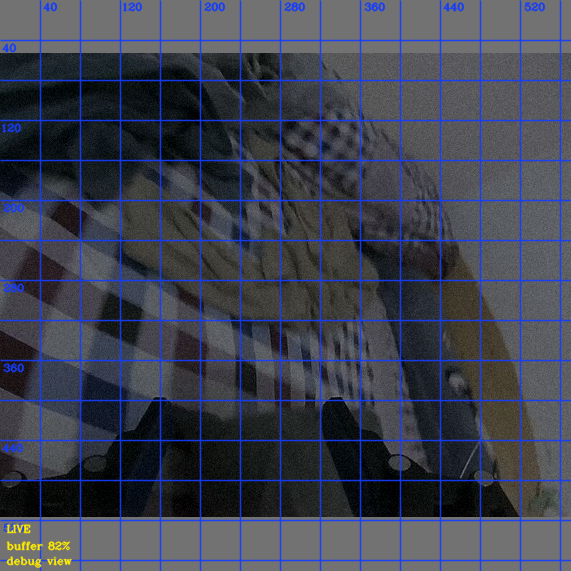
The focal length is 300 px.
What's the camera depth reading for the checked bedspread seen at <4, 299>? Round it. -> 9 cm
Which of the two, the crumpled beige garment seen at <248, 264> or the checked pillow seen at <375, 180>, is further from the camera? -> The checked pillow
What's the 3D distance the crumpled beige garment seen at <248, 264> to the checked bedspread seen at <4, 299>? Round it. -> 20 cm
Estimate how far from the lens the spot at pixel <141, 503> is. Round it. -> 6 cm
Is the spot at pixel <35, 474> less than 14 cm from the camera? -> Yes
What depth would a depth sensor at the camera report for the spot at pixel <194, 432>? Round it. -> 14 cm
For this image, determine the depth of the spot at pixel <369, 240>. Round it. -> 92 cm
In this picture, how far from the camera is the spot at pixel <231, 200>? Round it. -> 31 cm
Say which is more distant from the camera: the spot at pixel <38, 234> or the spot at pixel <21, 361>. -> The spot at pixel <38, 234>
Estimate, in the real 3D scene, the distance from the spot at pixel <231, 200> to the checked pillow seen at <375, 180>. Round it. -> 56 cm
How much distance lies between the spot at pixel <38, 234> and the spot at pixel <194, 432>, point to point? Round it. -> 13 cm
